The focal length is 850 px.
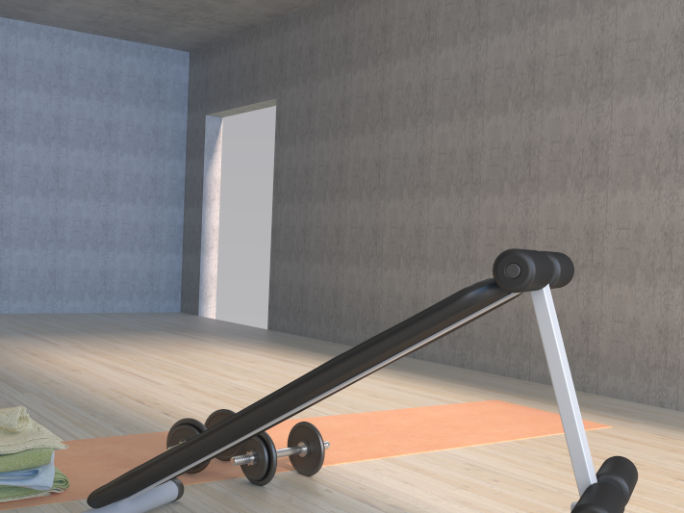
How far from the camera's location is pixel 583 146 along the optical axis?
4.77m

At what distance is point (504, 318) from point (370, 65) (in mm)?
2337

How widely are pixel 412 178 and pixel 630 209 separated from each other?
187 cm

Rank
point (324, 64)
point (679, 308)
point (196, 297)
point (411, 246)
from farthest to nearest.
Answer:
point (196, 297) > point (324, 64) > point (411, 246) > point (679, 308)

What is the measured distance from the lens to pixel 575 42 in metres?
4.84

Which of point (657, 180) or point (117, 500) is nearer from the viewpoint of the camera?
point (117, 500)

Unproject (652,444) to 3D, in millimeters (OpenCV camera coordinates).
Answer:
(1264, 763, 3409)

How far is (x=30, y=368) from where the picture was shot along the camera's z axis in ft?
15.8

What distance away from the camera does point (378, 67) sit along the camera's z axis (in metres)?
6.39

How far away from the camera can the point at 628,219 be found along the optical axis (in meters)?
4.50

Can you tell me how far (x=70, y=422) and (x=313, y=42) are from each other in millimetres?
4527

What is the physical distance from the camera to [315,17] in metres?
7.14

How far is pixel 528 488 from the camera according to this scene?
8.80 ft

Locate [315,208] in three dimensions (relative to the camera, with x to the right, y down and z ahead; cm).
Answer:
(-22, -40, 706)

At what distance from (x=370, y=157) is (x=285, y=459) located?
381 cm

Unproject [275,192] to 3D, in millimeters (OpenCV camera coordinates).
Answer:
(-586, -569, 7597)

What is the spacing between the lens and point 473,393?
4.53 meters

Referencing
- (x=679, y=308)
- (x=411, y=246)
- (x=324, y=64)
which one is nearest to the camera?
(x=679, y=308)

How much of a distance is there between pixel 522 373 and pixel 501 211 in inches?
39.8

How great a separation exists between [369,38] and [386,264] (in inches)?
67.7

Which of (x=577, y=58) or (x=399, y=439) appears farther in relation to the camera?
(x=577, y=58)

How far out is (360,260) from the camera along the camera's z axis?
6.51 metres

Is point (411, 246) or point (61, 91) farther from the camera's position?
point (61, 91)
